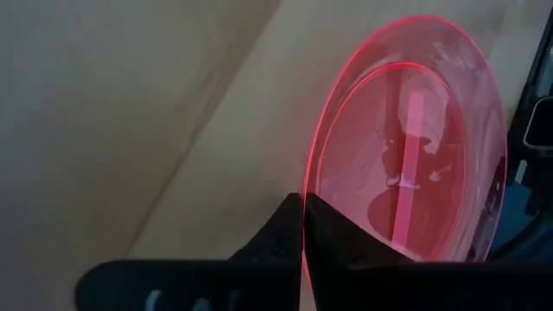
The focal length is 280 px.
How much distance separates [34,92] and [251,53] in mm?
70

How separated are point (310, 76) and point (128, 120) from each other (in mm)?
76

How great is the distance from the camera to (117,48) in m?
0.086

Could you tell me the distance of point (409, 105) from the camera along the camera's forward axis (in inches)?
6.03

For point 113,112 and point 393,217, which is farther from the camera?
point 393,217

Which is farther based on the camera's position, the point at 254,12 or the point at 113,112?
the point at 254,12

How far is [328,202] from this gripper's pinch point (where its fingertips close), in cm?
2.6

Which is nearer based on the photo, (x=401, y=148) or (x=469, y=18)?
(x=401, y=148)

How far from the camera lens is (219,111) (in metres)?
0.104

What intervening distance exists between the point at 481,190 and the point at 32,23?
0.801 ft

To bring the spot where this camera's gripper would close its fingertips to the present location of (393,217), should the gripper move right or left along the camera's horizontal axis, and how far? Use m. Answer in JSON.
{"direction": "right", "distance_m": 0.053}

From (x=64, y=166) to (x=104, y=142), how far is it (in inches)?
0.49

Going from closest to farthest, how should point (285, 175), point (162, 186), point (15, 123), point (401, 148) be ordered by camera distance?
point (15, 123), point (162, 186), point (285, 175), point (401, 148)

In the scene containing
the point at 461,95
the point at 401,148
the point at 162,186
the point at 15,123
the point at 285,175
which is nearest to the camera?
the point at 15,123

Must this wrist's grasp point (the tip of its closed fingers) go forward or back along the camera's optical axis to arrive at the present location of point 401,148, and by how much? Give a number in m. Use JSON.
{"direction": "forward", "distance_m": 0.043}

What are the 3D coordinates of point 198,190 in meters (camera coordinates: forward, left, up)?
(0.102, 0.029, -0.012)

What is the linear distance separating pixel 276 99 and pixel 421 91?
93mm

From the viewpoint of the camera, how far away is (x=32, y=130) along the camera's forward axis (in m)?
0.077

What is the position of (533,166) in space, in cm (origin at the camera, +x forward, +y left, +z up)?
(19.1, -17.6, -0.5)

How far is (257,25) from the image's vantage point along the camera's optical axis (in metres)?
0.109

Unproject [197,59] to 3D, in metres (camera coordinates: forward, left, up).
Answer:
(0.099, 0.029, 0.035)

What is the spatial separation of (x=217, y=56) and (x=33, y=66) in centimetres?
5.3

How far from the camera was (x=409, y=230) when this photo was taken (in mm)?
160

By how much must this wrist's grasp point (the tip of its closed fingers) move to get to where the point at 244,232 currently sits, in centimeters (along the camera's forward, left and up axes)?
(0.4, 2.4, -1.1)

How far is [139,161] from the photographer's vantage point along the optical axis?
9.1 centimetres

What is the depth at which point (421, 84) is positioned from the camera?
0.158 m

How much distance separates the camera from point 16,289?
78mm
